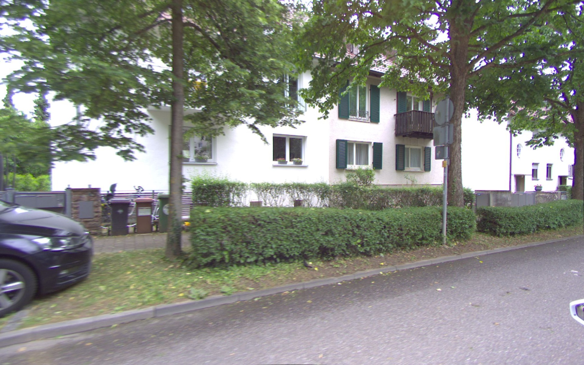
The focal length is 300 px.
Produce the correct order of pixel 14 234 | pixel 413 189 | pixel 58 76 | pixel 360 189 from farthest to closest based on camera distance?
1. pixel 413 189
2. pixel 360 189
3. pixel 58 76
4. pixel 14 234

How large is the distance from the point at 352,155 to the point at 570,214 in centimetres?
866

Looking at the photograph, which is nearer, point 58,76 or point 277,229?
point 58,76

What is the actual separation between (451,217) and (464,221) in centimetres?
51

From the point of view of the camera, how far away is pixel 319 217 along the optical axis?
5.33 metres

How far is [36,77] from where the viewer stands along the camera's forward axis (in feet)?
11.0

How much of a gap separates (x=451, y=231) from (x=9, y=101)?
42.5 metres

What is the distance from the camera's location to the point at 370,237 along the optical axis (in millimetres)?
5914

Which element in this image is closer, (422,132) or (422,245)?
(422,245)

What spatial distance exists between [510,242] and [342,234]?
16.9ft

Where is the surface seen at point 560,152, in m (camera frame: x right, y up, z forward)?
(23.77, 2.77, 26.73)

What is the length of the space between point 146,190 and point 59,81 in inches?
249

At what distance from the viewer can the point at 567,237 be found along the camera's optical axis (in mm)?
9121

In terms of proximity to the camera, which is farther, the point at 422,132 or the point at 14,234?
the point at 422,132

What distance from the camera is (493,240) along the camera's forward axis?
7686mm

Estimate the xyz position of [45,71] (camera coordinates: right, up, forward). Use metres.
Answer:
(-2.63, 1.15, 3.17)

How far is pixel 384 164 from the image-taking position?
53.0 ft

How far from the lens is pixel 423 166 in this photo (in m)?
17.6

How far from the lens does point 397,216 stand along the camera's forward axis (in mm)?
6195

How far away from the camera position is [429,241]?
6865 mm

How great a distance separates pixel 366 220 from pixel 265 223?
2114 millimetres

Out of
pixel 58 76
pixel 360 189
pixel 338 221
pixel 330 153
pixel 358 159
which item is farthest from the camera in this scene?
pixel 358 159

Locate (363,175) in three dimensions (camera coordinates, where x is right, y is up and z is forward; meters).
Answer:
(3.14, 0.42, 13.54)
